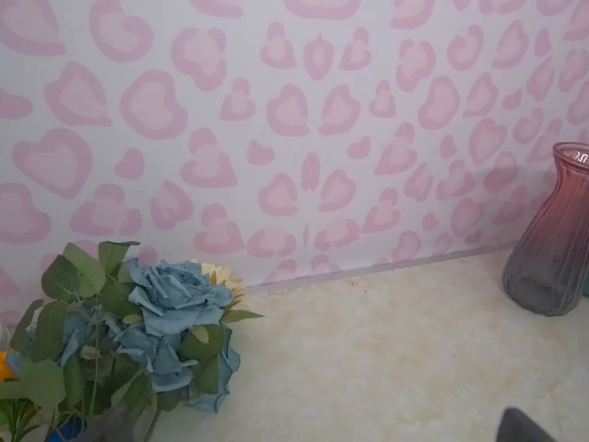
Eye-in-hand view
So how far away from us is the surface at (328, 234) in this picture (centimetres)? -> About 58.6 cm.
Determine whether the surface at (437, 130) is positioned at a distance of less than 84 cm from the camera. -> Yes.
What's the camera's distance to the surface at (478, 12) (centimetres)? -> About 49.7 cm.
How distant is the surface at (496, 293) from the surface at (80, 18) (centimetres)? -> About 63.5 cm.
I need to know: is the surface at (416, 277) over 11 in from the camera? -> Yes.
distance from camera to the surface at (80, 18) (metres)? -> About 0.376 m.
